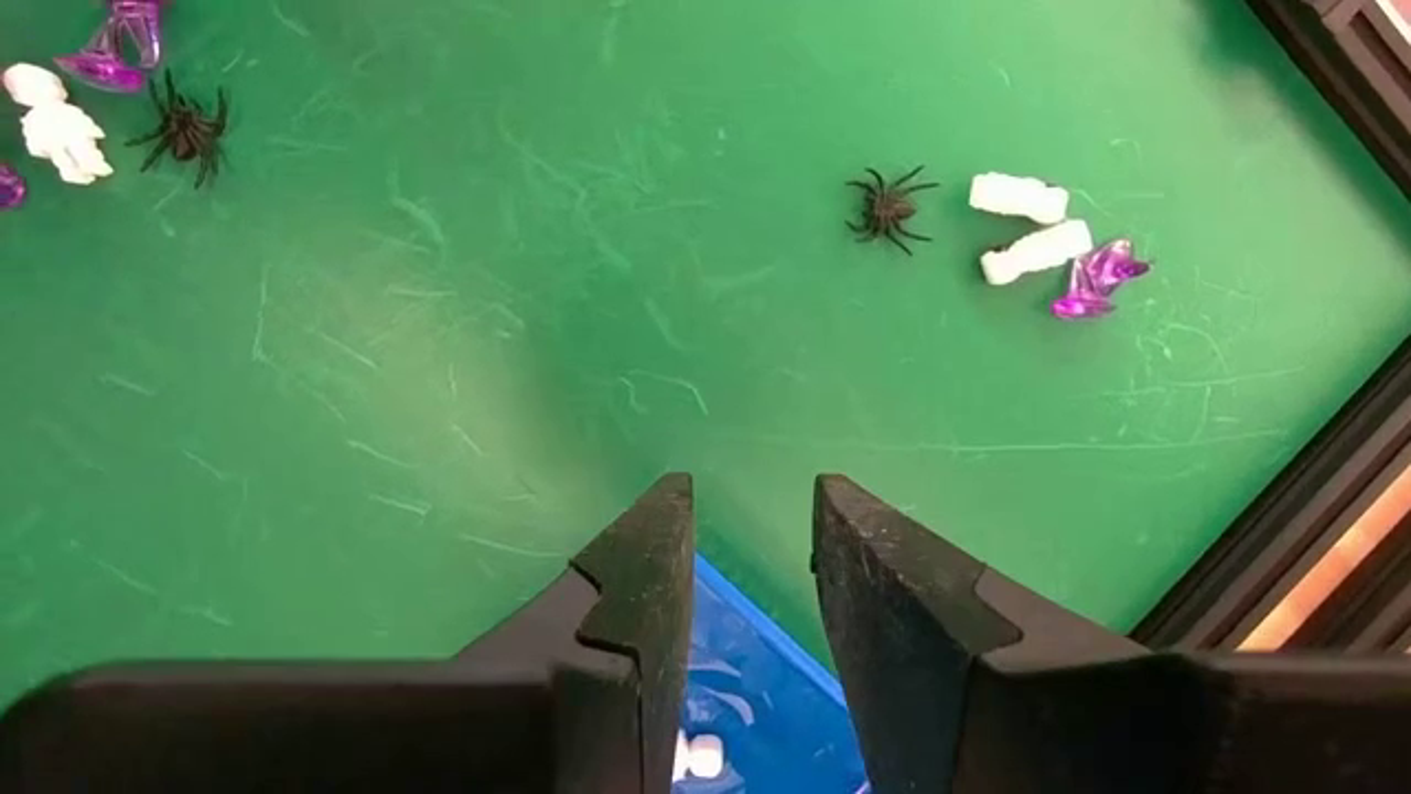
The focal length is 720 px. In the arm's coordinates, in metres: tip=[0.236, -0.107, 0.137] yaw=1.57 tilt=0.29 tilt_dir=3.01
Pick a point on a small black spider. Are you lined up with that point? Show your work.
Small black spider: at (889, 208)
Spot straight below the gripper: (717, 416)
Error right in the image ≈ 0.059 m
Error up in the image ≈ 0.073 m
Image right, in the arm's axes = (cos(yaw), sin(yaw)) = (cos(1.57), sin(1.57)) = (0.001, 1.000)
Image up, in the arm's axes = (-sin(yaw), cos(yaw)) = (-1.000, 0.001)
Move = error right × image right + error up × image up = 0.059 × (0.001, 1.000) + 0.073 × (-1.000, 0.001) = (-0.073, 0.059) m
Goal = tip + move = (0.236, -0.107) + (-0.073, 0.059) = (0.163, -0.048) m
Length of the move = √((-0.073)² + 0.059²) = 0.094 m
Lined up (within 0.02 m)? 0.094 ≥ 0.02, so no
